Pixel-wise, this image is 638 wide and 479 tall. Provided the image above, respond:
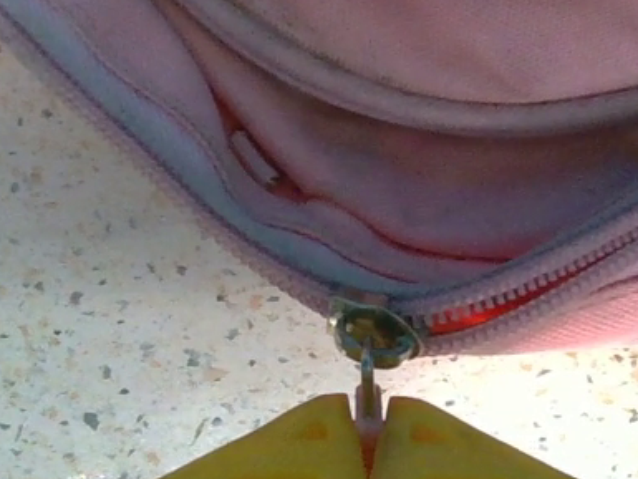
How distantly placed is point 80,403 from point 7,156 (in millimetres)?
58

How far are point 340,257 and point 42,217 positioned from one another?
7.5 centimetres

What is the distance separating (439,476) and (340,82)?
0.064 metres

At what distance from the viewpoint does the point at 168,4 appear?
0.379 feet

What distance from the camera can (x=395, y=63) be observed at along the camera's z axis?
0.103 meters

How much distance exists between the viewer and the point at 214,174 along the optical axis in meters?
0.117

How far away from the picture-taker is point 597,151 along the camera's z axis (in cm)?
10.7

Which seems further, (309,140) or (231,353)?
(231,353)

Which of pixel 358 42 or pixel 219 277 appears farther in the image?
pixel 219 277

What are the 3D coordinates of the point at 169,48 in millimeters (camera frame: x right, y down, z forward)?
(-27, -34, 115)

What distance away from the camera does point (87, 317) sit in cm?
15.1

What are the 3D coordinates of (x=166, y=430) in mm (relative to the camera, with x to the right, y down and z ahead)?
(-35, 44, 155)

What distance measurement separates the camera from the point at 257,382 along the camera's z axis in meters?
0.154

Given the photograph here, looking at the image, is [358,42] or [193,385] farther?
[193,385]

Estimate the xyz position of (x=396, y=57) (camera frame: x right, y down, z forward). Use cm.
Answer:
(1.3, -3.0, 10.2)

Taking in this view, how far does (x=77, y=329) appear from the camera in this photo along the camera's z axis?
0.151 metres

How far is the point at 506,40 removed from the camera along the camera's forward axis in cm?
9.8

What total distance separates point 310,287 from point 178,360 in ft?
0.183

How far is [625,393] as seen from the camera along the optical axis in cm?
15.8

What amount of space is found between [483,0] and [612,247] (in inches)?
1.68

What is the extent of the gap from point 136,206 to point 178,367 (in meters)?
0.038
